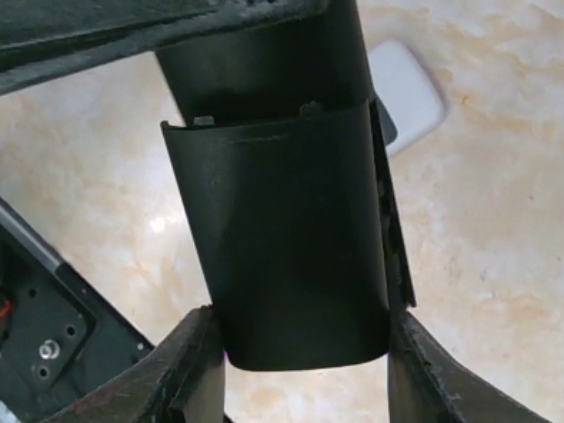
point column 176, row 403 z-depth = 88 millimetres
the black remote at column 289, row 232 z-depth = 119 millimetres
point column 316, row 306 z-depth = 127 millimetres
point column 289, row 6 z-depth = 95 millimetres
